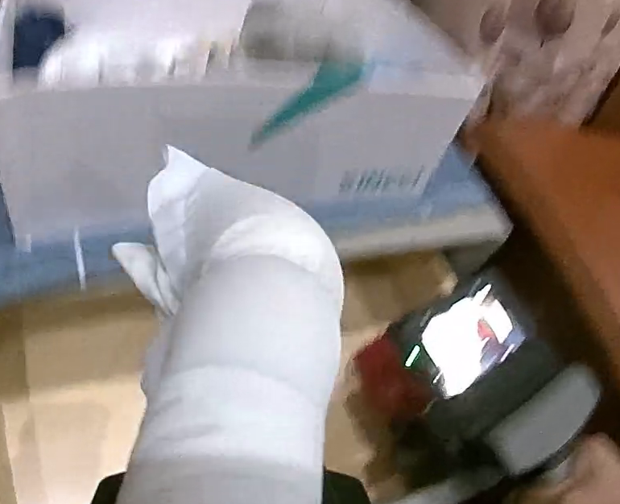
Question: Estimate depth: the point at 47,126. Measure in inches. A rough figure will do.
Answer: 9 in

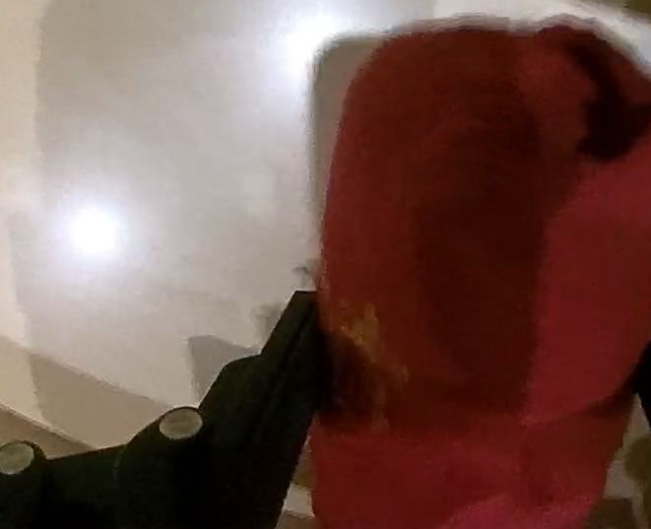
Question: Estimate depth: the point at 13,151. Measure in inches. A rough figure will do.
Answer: 6 in

